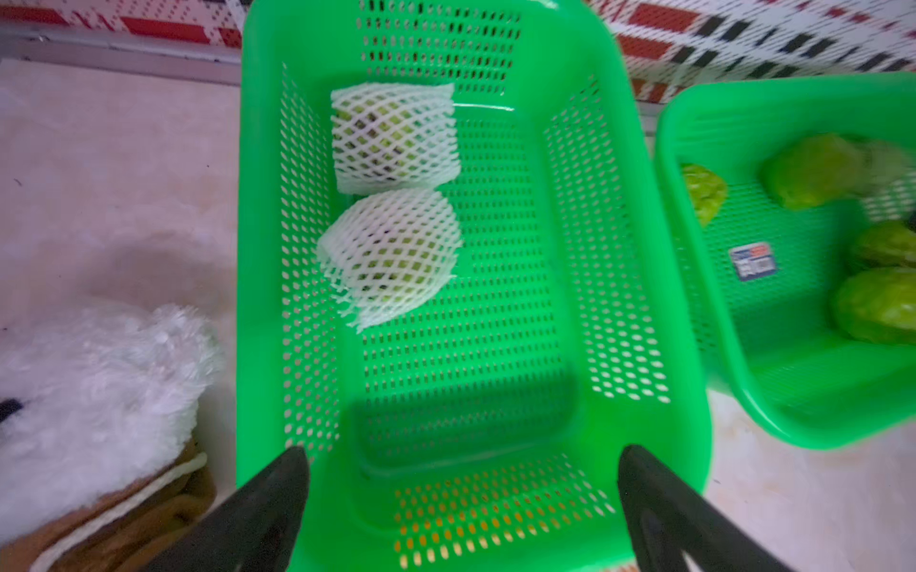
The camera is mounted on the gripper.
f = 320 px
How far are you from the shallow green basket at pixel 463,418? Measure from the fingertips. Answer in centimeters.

17.8 centimeters

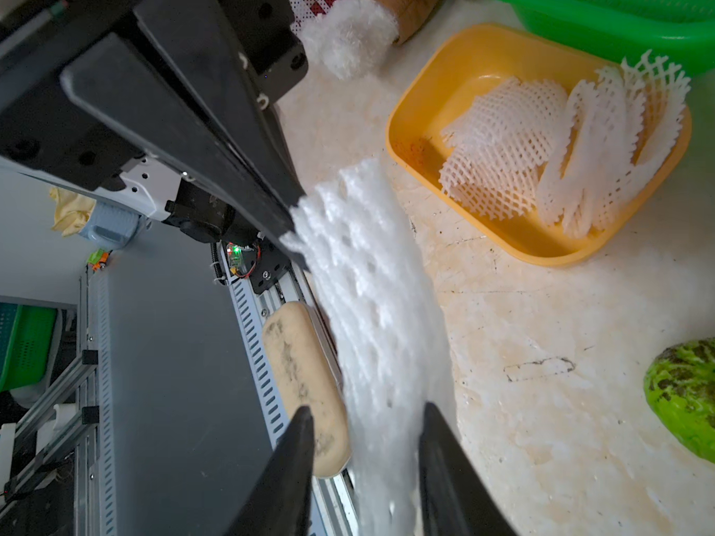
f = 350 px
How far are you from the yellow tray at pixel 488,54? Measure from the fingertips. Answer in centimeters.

39.9 centimeters

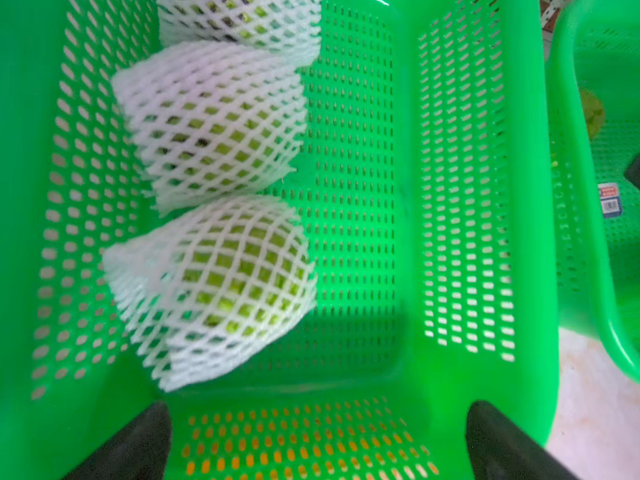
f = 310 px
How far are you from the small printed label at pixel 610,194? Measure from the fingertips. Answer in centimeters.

41.0 centimeters

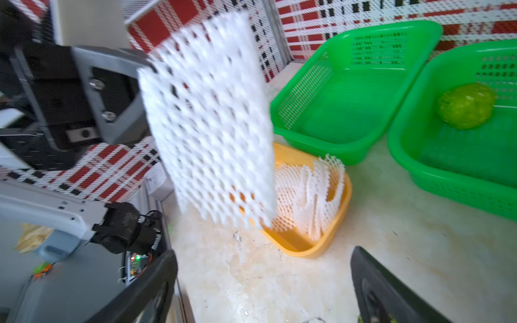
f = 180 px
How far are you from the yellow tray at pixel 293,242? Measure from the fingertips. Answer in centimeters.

26.6 centimeters

